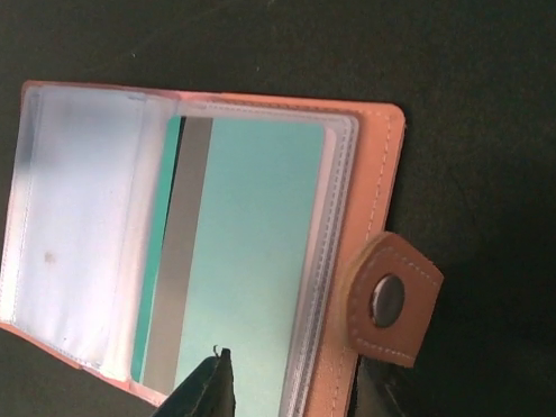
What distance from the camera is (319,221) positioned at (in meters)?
0.114

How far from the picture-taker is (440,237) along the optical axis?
0.350 ft

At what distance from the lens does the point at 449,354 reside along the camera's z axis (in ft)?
0.340

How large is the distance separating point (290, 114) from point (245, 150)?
1.6 cm

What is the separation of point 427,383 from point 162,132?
10.7 centimetres

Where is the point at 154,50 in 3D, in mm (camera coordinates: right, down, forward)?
(-44, -56, 158)

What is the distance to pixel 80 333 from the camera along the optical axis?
15.5 centimetres

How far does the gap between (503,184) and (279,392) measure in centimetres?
7.7

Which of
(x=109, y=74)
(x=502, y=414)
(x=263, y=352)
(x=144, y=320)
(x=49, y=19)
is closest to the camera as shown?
(x=502, y=414)

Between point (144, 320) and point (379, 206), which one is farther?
point (144, 320)

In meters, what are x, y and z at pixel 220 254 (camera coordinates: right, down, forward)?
(-0.017, 0.013, 0.128)

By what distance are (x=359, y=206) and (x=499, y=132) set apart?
0.121ft

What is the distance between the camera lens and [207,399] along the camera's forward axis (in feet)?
0.240

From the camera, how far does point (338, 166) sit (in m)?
0.114

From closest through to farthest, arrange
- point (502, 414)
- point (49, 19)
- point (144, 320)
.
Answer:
point (502, 414) → point (144, 320) → point (49, 19)

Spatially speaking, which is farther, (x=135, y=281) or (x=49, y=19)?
(x=49, y=19)

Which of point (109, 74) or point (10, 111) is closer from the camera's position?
point (109, 74)

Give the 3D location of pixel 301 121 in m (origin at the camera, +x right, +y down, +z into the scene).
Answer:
(0.006, -0.023, 0.120)

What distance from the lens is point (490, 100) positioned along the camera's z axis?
0.341ft

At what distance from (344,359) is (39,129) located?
14.4 centimetres

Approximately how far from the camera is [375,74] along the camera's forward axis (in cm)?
11.8

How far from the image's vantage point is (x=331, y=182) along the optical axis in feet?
0.373

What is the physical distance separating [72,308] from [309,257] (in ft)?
0.314
